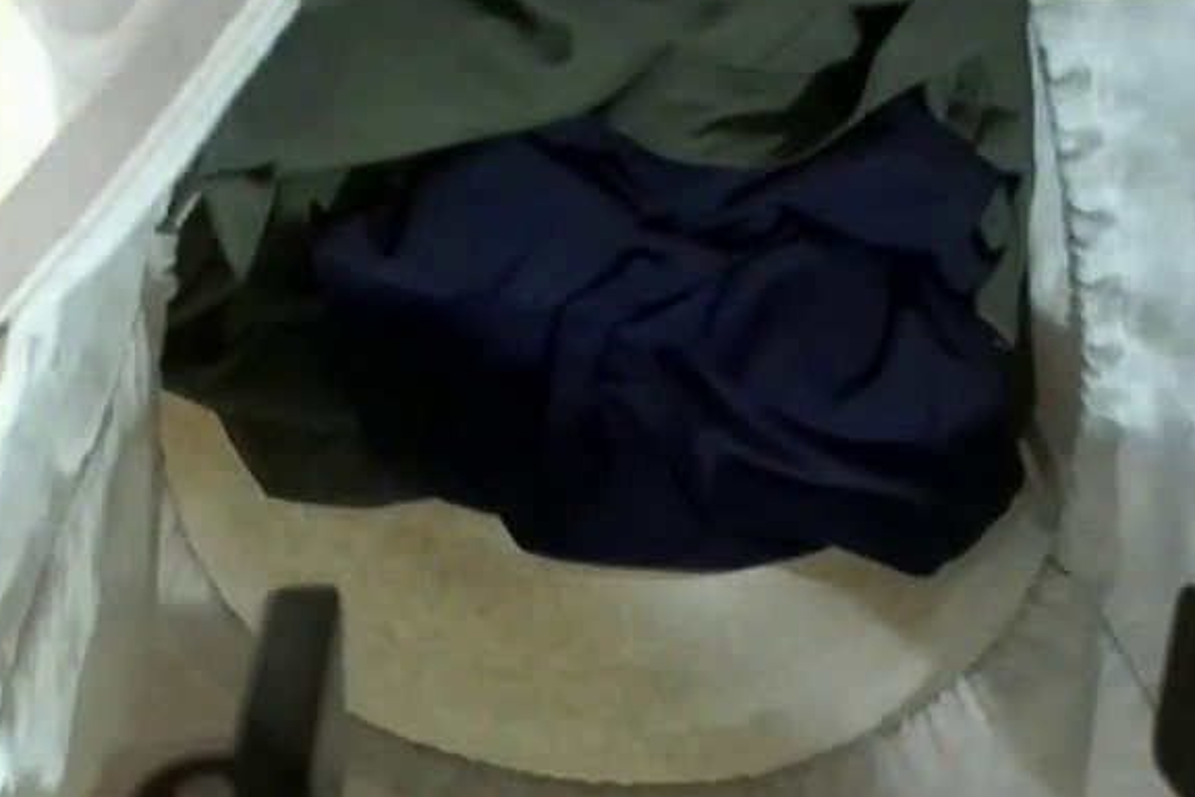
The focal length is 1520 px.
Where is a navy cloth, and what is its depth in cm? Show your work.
Position in the image: (664, 355)
Opposite edges: (331, 371), (987, 330)
Size in the image = sqrt((987 - 331)^2 + (371 - 330)^2) = 657 px
Real size: about 23.2 cm
Depth = focal length * real size / size in the image = 1520 * 23.2 / 657 = 53.7 cm
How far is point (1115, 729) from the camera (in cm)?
49.5
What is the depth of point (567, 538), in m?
0.610
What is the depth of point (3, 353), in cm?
22.4
